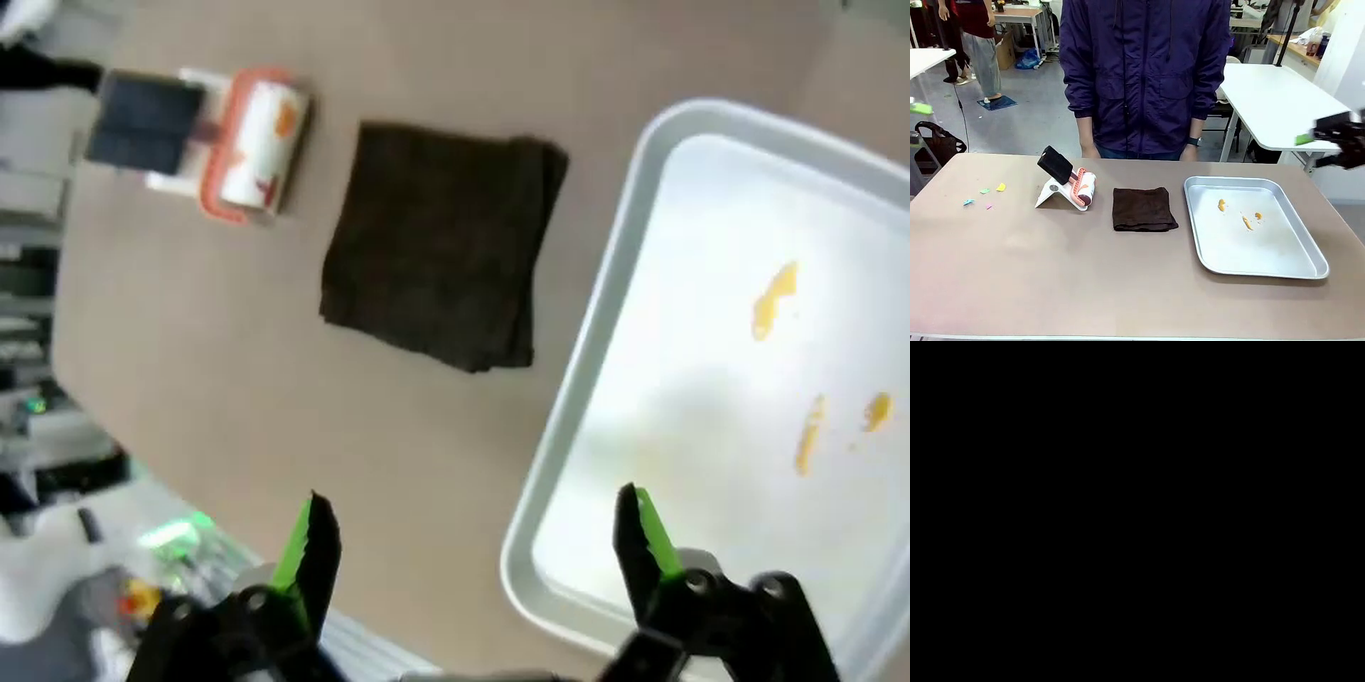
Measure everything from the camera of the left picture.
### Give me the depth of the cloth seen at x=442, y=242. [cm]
About 34.8cm

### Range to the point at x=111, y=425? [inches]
About 22.3in

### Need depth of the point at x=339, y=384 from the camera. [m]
About 0.406m

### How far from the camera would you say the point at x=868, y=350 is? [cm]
About 24.9cm

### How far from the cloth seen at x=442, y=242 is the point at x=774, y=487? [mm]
About 273mm

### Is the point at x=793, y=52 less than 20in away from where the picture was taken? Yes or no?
Yes

